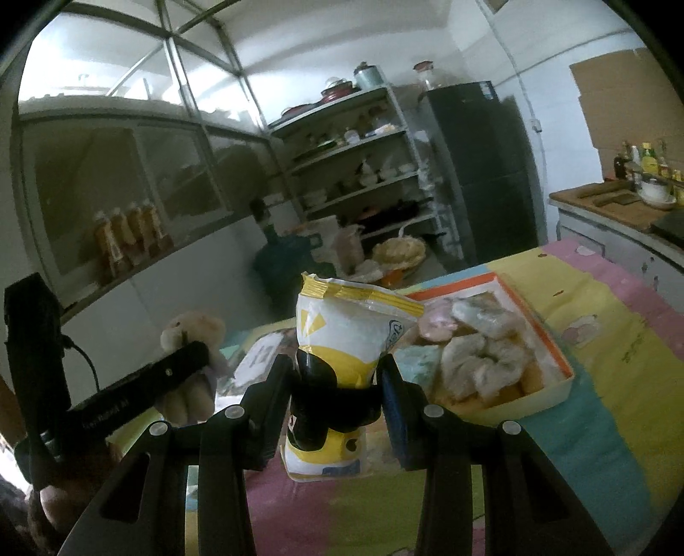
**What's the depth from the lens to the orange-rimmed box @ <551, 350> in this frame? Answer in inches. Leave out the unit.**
7.3

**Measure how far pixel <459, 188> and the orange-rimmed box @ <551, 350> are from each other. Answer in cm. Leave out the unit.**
174.4

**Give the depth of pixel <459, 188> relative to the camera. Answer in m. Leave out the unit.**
1.598

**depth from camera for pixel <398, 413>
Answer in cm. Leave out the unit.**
7.6

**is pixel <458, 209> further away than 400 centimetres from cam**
No.

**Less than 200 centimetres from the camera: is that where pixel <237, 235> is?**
Yes.

